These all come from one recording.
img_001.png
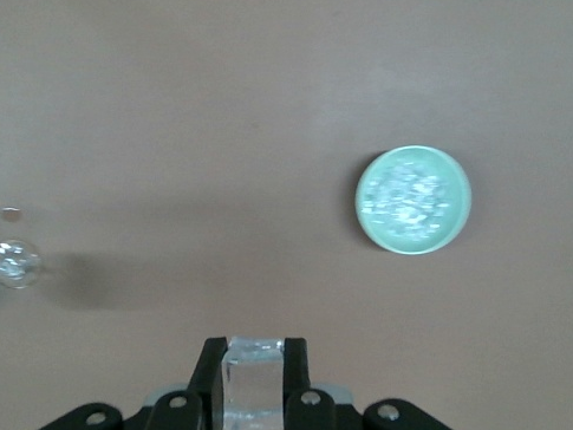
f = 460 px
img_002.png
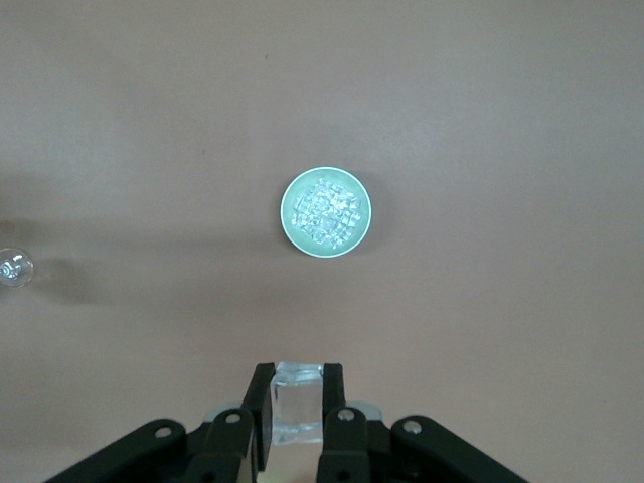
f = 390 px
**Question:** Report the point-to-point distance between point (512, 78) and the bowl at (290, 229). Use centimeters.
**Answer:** 41.0 centimetres.

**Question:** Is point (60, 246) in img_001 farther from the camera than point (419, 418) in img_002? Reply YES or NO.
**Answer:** YES.

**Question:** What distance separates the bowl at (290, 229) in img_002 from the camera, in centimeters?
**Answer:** 59.8 centimetres.

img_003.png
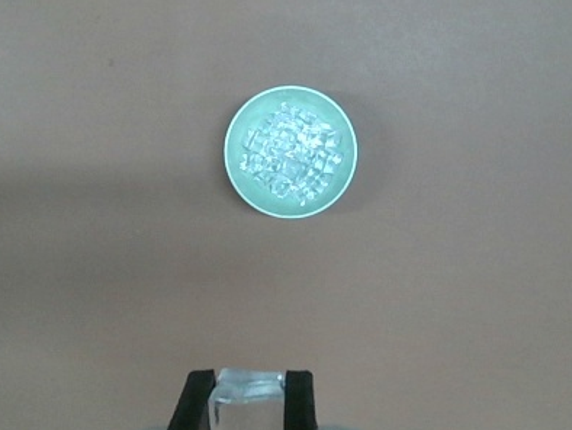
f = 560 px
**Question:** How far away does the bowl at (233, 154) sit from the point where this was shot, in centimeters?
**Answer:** 58.6 centimetres.

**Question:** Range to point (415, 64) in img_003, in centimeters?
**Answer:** 59.7 centimetres.

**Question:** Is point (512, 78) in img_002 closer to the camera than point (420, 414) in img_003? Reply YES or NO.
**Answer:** YES.

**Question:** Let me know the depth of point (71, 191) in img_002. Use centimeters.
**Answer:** 63.5 centimetres.

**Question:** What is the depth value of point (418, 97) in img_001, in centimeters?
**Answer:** 59.1 centimetres.

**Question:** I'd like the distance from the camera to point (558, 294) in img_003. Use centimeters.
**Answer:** 64.6 centimetres.

